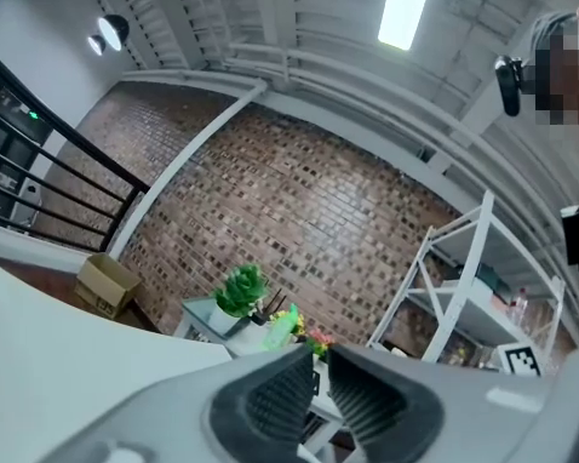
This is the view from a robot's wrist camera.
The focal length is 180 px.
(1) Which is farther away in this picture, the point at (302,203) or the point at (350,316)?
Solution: the point at (302,203)
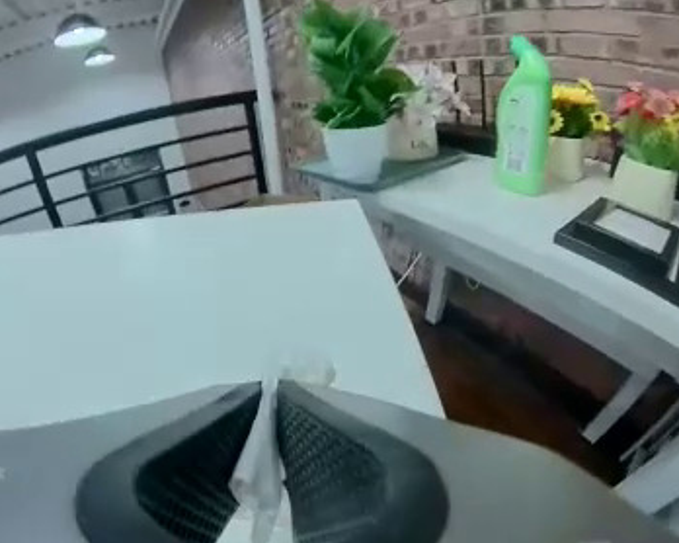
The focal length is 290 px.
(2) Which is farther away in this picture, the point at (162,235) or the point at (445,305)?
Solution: the point at (445,305)
